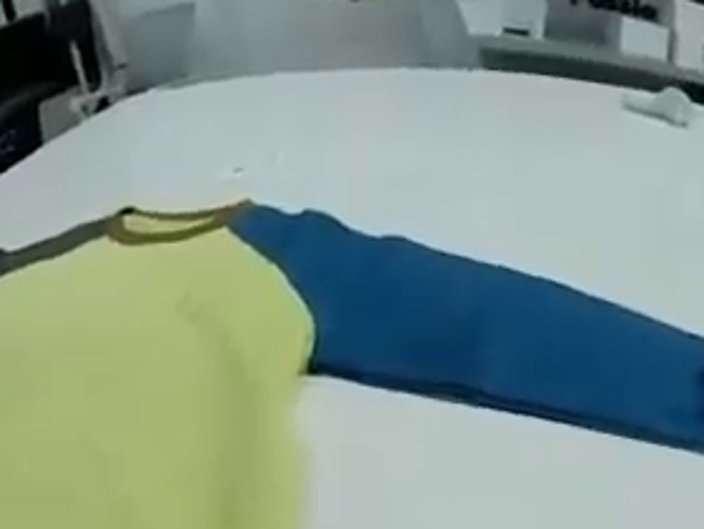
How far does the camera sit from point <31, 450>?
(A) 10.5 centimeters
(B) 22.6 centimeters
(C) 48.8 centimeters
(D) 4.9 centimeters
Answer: (B)
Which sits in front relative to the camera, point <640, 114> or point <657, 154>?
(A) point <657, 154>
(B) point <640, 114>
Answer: (A)
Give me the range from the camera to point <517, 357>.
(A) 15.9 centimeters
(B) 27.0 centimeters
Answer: (B)
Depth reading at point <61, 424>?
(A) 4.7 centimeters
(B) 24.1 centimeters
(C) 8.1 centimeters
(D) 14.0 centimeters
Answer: (B)
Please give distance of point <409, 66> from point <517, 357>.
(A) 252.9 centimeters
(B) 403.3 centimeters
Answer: (A)
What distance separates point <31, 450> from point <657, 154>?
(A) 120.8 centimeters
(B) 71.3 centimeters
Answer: (B)
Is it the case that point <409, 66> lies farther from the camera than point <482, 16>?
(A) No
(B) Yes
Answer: (B)
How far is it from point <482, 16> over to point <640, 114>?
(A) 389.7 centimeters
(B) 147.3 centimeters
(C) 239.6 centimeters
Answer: (B)
